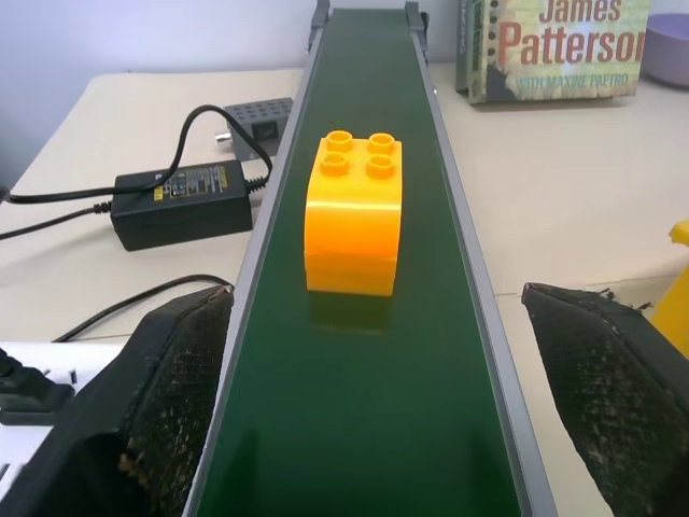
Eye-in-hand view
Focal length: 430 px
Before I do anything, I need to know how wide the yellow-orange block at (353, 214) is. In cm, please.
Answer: Best guess: 2.9 centimeters.
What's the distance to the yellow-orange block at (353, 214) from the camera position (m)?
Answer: 0.129 meters.
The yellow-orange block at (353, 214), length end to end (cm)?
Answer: 5.5 centimeters, roughly.
